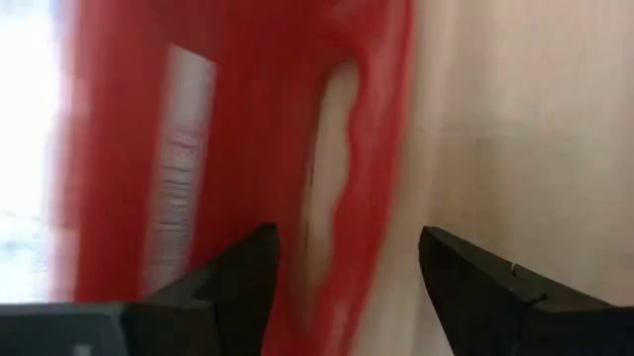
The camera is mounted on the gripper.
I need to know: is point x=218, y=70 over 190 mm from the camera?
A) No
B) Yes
A
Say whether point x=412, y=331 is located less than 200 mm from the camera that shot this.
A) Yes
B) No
A
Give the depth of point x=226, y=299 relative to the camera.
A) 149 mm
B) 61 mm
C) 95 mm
B
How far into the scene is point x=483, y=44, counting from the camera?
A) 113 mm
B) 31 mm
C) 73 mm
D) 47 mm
A
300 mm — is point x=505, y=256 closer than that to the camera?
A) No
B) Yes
B
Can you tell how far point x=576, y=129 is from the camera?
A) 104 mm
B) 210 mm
A
